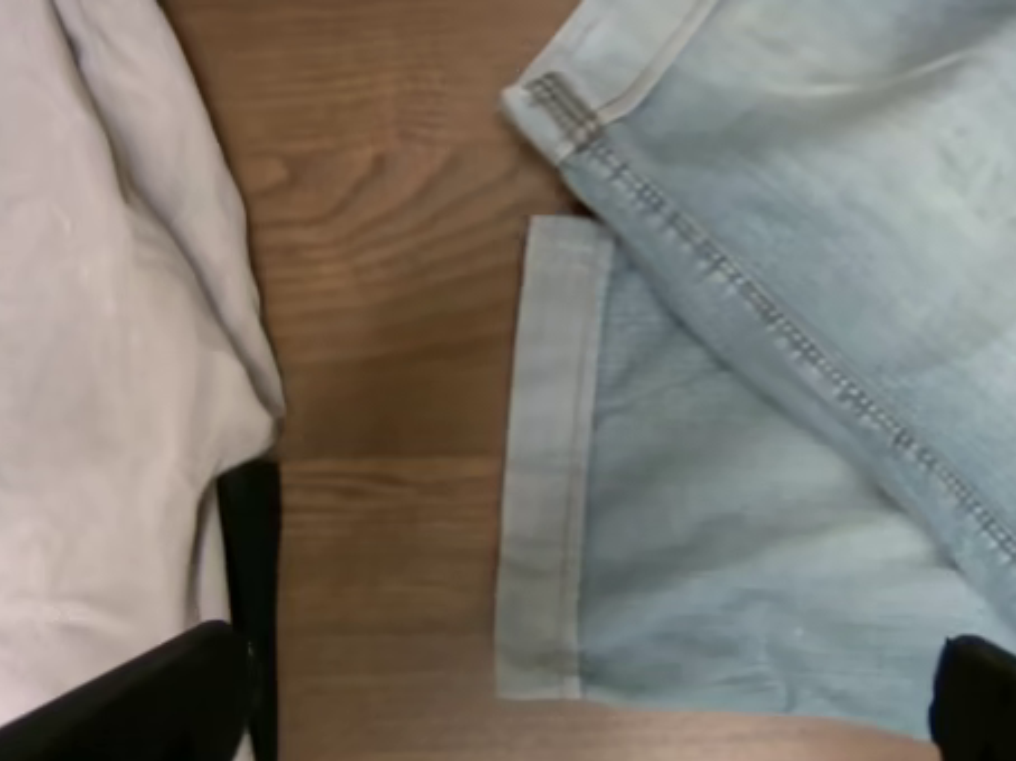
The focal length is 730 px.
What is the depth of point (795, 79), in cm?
28.3
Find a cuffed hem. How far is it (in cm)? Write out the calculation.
Location: (544, 448)
Endpoints: (533, 697), (569, 215)
Size in pixels = √((569 − 533)² + (697 − 215)²) = 483 px
Real size ≈ 20.6 cm
Depth = focal length × real size ÷ size in pixels = 730 × 20.6 ÷ 483 = 31.1 cm
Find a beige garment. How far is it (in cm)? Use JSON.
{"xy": [30, 292], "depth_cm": 26.0}
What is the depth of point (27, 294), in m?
0.26
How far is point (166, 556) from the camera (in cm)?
27.2
